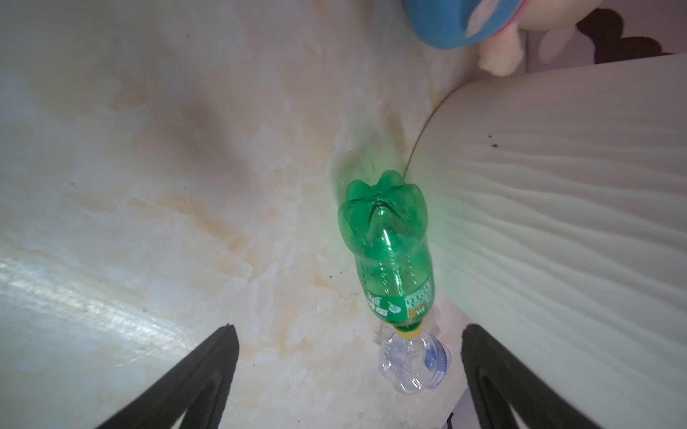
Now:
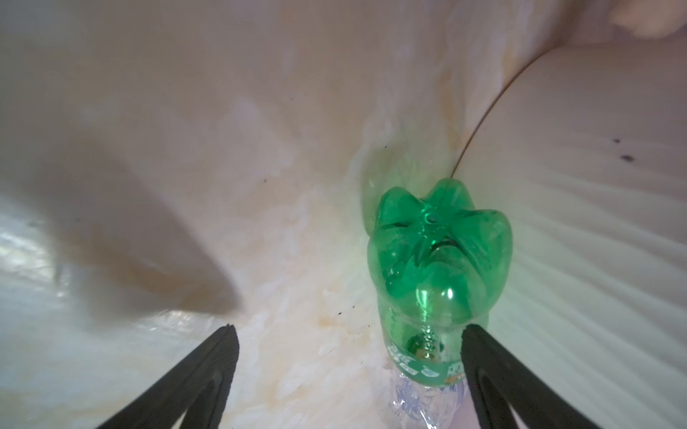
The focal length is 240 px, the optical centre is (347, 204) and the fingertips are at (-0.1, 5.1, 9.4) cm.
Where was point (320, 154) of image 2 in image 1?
[307, 155]
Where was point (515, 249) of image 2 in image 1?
[432, 207]
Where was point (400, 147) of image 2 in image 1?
[360, 151]
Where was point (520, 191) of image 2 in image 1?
[444, 174]
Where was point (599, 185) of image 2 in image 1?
[483, 164]
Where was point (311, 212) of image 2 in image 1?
[304, 193]
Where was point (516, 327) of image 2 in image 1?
[456, 272]
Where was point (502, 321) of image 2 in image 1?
[446, 270]
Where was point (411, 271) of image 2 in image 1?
[365, 227]
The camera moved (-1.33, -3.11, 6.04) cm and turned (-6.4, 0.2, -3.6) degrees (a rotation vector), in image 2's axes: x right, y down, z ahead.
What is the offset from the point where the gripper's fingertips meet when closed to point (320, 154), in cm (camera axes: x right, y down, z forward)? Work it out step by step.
Same point in image 1: (307, 155)
Lens distortion: small, but non-square pixels can throw off triangulation
Estimated depth ≈ 9.6 cm
Right of the camera = (x − centre x) × depth / focal length = (320 − 347) × 9.6 / 240 = -1.1 cm
Down from the camera = (y − centre y) × depth / focal length = (154 − 204) × 9.6 / 240 = -2.0 cm
From the fingertips = (right, down, depth) − fingertips = (-1.1, -2.0, 9.6) − (-0.1, 5.1, 9.4) = (-1.0, -7.1, 0.2) cm
If I closed now, would that point be between the fingertips? no
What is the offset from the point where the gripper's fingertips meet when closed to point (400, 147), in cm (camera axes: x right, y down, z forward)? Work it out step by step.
Same point in image 1: (360, 151)
Lens distortion: small
Corrected for the turn = (360, 151) rotated by (6.4, -0.2, 3.6) degrees = (364, 123)
Shift in x = 364 − 400 = -36 px
Pixels from centre = 364 − 347 = 17 px
Depth = (focal length × move right − pixels from centre × move ahead) / shift = (240 × (-1.33) − 17 × 6.04) / (-36) = (-319.2 − 102.68) / (-36) = -421.88 / (-36) = 11.7 cm
Right of the camera ≈ 2.6 cm
Down from the camera ≈ -2.6 cm
From the fingertips = (right, down, depth) − fingertips = (2.6, -2.6, 11.7) − (-0.1, 5.1, 9.4) = (2.7, -7.7, 2.3) cm
If I closed now, would that point be between the fingertips? no
